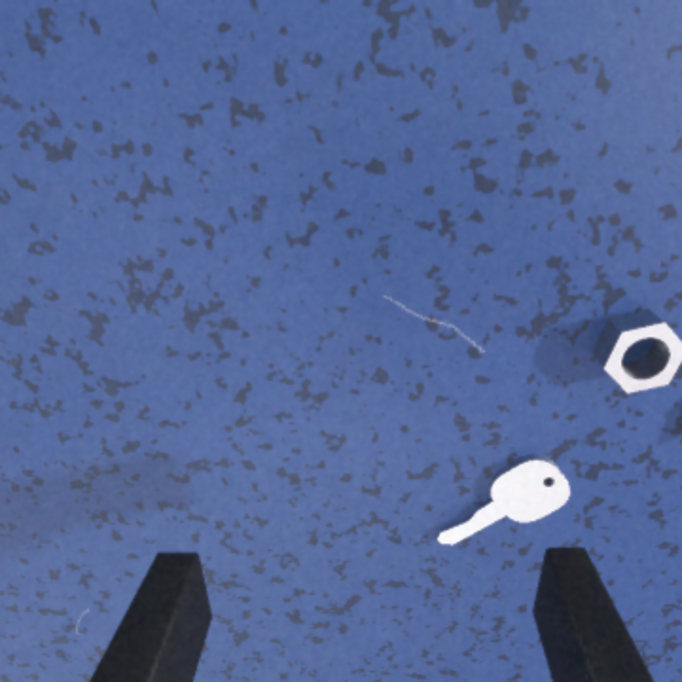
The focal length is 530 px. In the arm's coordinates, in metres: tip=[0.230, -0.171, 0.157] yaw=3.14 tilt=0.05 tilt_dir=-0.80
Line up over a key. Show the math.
Key: pixel (514, 497)
Spot straight below the gripper: (381, 416)
Error right in the picture ≈ 0.044 m
Error up in the picture ≈ -0.029 m
Picture right, in the arm's axes = (cos(yaw), sin(yaw)) = (cos(3.14), sin(3.14)) = (-1.000, 0.002)
Picture up, in the arm's axes = (-sin(yaw), cos(yaw)) = (-0.002, -1.000)
Move = error right * picture right + error up * picture up = 0.044 * (-1.000, 0.002) + (-0.029) * (-0.002, -1.000) = (-0.044, 0.029) m
Goal = tip + move = (0.230, -0.171) + (-0.044, 0.029) = (0.186, -0.142) m
Length of the move = sqrt((-0.044)^2 + 0.029^2) = 0.053 m
Lined up before moving (within 0.02 m)? 0.053 >= 0.02, so no
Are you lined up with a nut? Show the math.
Nut: pixel (646, 366)
Spot straight below the gripper: (381, 416)
Error right in the picture ≈ 0.076 m
Error up in the picture ≈ 0.021 m
Picture right, in the arm's axes = (cos(yaw), sin(yaw)) = (cos(3.14), sin(3.14)) = (-1.000, 0.002)
Picture up, in the arm's axes = (-sin(yaw), cos(yaw)) = (-0.002, -1.000)
Move = error right * picture right + error up * picture up = 0.076 * (-1.000, 0.002) + 0.021 * (-0.002, -1.000) = (-0.076, -0.021) m
Goal = tip + move = (0.230, -0.171) + (-0.076, -0.021) = (0.154, -0.192) m
Length of the move = sqrt((-0.076)^2 + (-0.021)^2) = 0.079 m
Lined up (within 0.02 m)? 0.079 >= 0.02, so no
